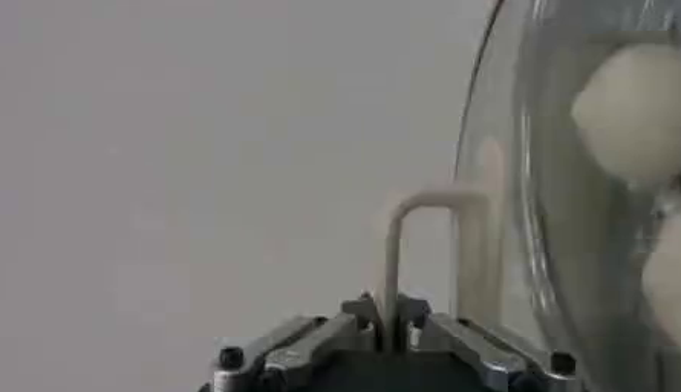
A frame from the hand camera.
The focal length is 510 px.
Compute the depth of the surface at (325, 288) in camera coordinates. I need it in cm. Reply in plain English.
Along the camera's viewing axis, the surface at (325, 288) is 52.8 centimeters out.
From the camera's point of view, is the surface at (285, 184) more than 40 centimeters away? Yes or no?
Yes
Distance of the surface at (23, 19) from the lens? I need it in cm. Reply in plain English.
In camera coordinates, the surface at (23, 19) has a depth of 46.5 centimeters.
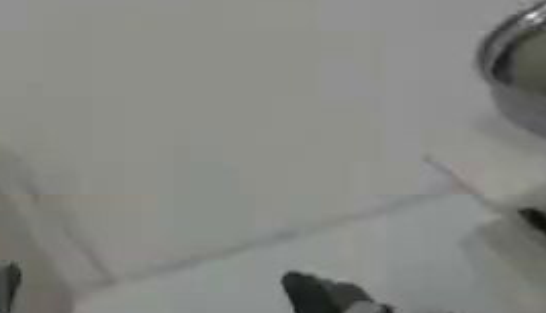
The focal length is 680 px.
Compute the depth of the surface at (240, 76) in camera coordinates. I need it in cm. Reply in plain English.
Along the camera's viewing axis, the surface at (240, 76) is 69.1 centimeters out.
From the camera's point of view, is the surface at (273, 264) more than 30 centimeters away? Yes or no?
Yes
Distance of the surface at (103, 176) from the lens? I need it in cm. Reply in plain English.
In camera coordinates, the surface at (103, 176) has a depth of 71.2 centimeters.
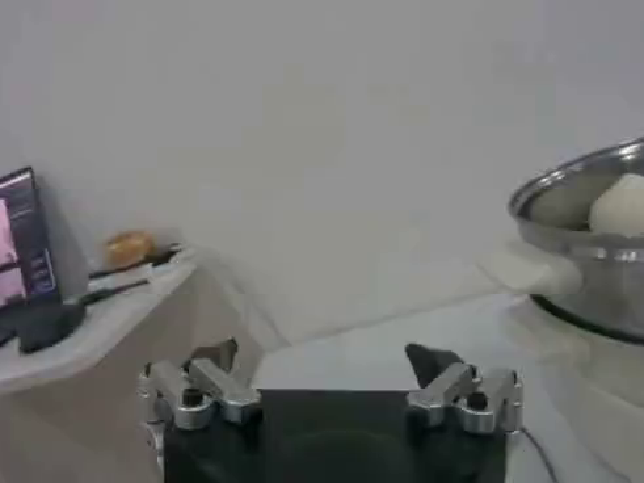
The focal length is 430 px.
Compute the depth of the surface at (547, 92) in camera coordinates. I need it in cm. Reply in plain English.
Along the camera's viewing axis, the surface at (547, 92) is 63.6 centimeters out.
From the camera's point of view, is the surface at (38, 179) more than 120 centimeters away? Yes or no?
No
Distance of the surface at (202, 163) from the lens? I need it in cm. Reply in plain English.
In camera coordinates, the surface at (202, 163) has a depth of 71.4 centimeters.
